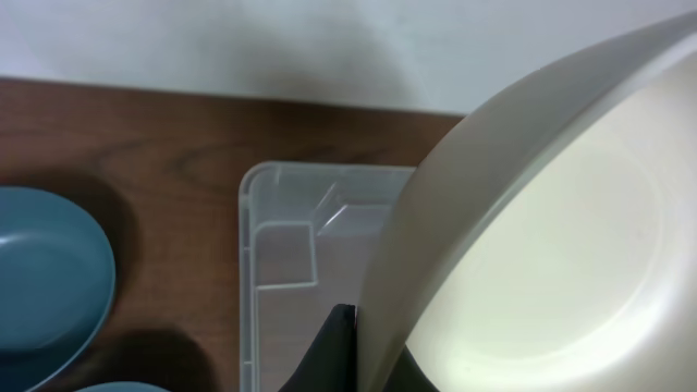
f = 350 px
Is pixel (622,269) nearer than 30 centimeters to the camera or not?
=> yes
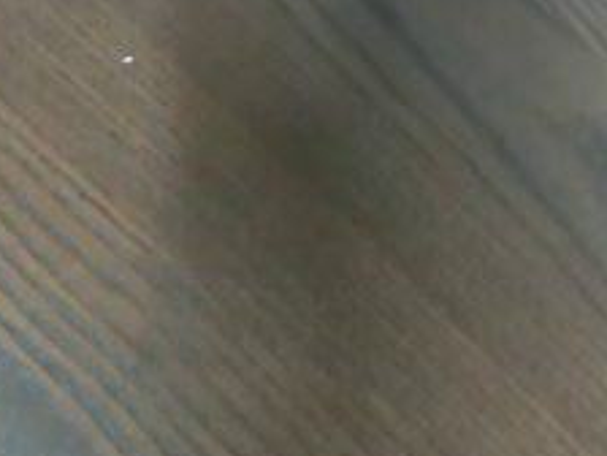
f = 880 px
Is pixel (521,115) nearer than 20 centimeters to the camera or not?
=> no
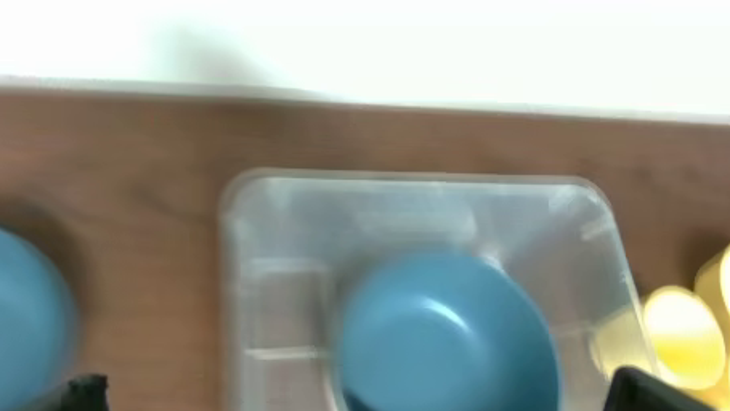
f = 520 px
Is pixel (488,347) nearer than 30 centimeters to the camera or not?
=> no
